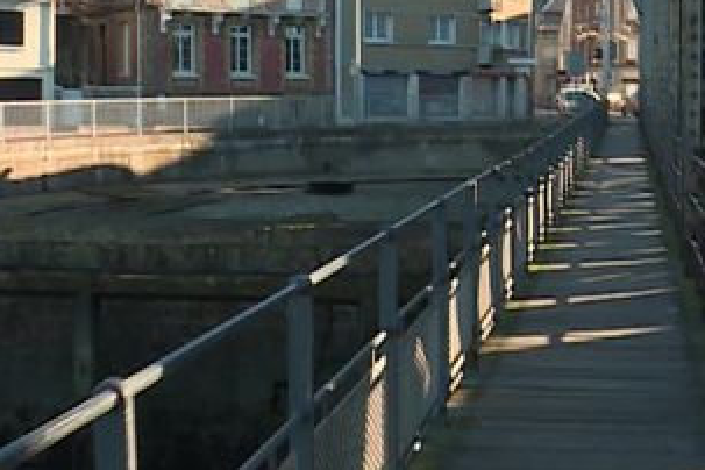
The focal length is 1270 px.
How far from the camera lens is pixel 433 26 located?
190 ft

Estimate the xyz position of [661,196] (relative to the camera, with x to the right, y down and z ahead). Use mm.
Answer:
(4975, -614, 20147)

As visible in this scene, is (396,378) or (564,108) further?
(564,108)

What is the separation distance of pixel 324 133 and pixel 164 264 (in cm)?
2578

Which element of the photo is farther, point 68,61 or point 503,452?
point 68,61

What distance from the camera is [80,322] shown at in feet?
58.4

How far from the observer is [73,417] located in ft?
7.61

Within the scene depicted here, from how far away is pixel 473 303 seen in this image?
8.55m

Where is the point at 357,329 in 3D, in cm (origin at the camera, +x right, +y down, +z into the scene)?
(6, 121, 1644)

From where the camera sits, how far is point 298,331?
408 cm

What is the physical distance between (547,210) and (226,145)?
79.7 feet

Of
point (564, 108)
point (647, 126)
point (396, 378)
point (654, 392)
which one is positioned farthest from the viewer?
point (564, 108)

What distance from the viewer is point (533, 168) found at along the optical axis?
13712mm

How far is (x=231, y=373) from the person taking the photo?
17.5 meters

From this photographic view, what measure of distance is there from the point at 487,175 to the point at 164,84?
4174 centimetres

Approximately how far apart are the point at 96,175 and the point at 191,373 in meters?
18.7

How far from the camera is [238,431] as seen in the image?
1723 cm

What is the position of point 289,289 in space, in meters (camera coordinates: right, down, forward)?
(-0.20, 0.17, 4.00)

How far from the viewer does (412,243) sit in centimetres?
1588

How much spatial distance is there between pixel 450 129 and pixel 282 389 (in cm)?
3062

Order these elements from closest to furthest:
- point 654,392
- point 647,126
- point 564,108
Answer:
point 654,392, point 647,126, point 564,108

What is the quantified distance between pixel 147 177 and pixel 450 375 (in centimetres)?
3027

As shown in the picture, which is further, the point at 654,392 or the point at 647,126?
the point at 647,126
